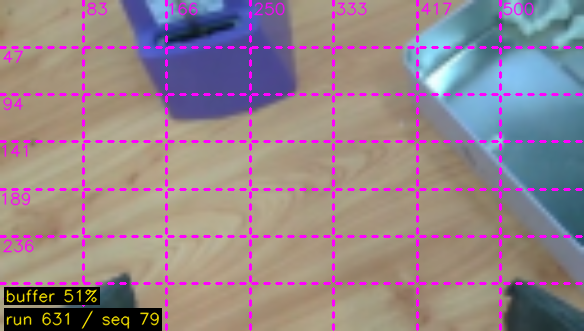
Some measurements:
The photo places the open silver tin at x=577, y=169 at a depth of 0.374 m.
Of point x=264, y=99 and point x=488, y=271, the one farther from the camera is point x=264, y=99.
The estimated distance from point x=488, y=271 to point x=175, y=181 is 0.214 m.
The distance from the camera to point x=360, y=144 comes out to 0.421 m.
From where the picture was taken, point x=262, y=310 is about 0.389 m away.
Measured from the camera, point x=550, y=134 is 0.389 m away.
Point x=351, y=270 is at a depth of 0.386 m.
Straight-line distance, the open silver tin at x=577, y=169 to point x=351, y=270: 0.146 m.
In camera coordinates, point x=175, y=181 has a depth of 0.445 m.
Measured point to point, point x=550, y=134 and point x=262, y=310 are 0.205 m apart.
